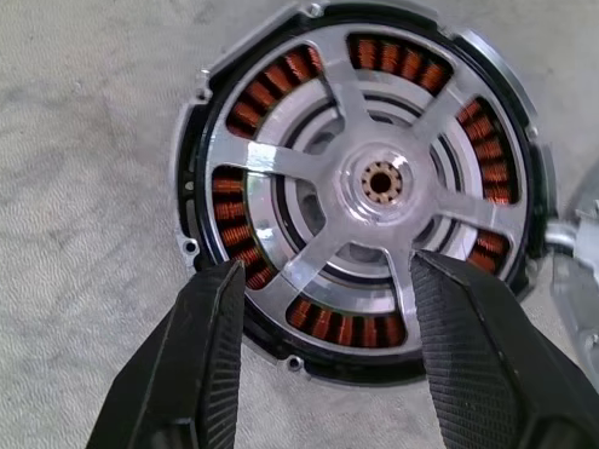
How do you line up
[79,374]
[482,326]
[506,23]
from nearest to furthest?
1. [482,326]
2. [79,374]
3. [506,23]

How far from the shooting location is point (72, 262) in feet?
0.405

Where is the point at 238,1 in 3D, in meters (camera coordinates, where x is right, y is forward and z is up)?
(-0.019, 0.148, 0.069)

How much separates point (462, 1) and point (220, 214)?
0.116 metres

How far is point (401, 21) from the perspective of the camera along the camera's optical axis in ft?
0.434

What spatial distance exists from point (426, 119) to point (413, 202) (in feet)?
0.081

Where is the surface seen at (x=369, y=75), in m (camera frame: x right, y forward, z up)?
(0.019, 0.134, 0.041)

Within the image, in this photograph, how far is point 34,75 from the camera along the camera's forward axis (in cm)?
13.0

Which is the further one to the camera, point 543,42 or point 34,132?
point 543,42

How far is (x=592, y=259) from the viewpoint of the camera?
0.122 metres

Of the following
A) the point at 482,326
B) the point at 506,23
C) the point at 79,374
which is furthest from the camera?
the point at 506,23

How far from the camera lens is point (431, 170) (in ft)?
0.426

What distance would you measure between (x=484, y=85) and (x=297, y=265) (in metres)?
0.072

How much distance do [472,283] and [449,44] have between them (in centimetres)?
8.4

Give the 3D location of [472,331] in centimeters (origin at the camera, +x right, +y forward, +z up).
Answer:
(2.6, 7.1, -1.6)

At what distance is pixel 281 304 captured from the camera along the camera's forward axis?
12.5 cm

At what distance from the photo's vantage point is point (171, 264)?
0.128 meters

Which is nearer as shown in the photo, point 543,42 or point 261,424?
point 261,424

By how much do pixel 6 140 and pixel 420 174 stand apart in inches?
4.38

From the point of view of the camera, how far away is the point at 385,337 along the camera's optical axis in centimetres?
12.9

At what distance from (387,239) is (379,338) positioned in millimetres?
27

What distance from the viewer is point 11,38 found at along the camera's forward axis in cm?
13.0
